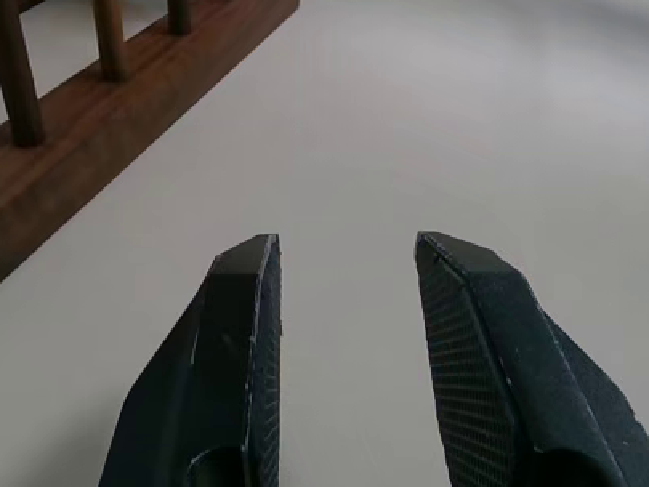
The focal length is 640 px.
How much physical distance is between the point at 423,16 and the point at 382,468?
0.697 ft

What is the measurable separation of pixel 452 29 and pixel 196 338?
23.1 centimetres

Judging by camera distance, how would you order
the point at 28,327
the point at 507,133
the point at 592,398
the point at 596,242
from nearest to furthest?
the point at 592,398 < the point at 28,327 < the point at 596,242 < the point at 507,133

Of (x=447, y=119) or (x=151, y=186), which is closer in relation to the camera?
(x=151, y=186)

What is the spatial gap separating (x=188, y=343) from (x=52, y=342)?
7.8 centimetres

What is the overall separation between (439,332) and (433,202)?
0.320 feet

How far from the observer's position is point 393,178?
0.622ft

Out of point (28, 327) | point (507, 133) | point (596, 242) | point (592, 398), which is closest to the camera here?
point (592, 398)

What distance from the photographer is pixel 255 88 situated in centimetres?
22.0

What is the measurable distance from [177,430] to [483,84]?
20.3 centimetres

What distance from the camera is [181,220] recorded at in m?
0.169

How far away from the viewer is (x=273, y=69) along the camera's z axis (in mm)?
231

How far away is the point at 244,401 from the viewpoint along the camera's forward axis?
65mm

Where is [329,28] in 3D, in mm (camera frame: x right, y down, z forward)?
(2, -90, 259)

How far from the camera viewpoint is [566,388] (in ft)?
0.219

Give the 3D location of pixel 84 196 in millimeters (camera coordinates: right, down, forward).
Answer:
(-65, -13, 168)

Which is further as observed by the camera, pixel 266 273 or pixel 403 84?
pixel 403 84

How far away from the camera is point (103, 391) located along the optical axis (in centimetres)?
12.9

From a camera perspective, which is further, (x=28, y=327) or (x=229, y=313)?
(x=28, y=327)

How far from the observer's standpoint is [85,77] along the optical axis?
18.3 cm

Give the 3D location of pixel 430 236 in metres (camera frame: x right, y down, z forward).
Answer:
(0.016, -0.001, 0.098)

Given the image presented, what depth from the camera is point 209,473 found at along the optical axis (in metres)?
0.062
